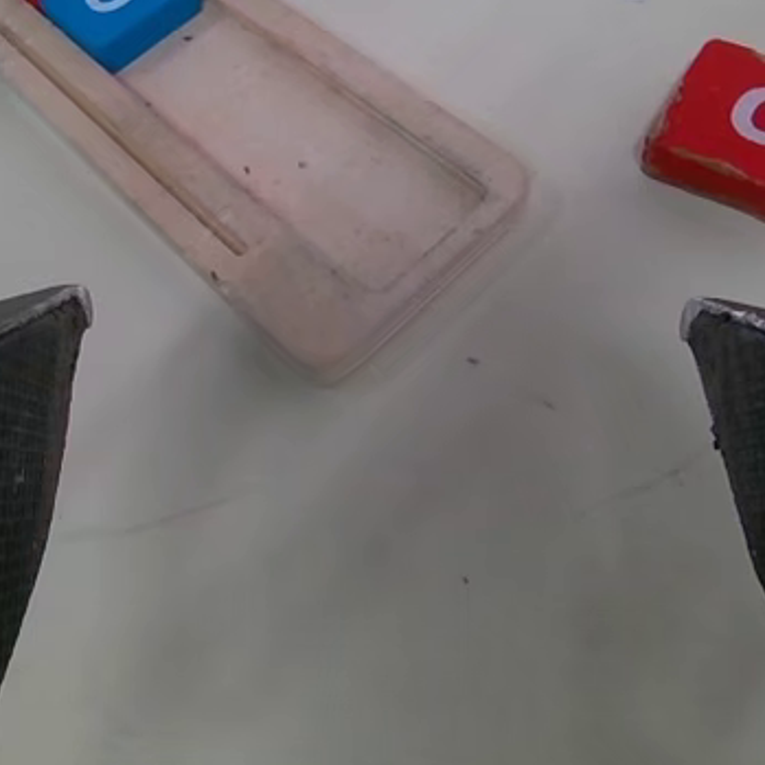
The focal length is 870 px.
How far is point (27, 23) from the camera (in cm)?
21.7
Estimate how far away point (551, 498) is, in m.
0.132
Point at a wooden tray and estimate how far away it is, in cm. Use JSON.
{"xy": [332, 198], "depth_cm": 17.3}
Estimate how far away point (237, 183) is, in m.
0.179
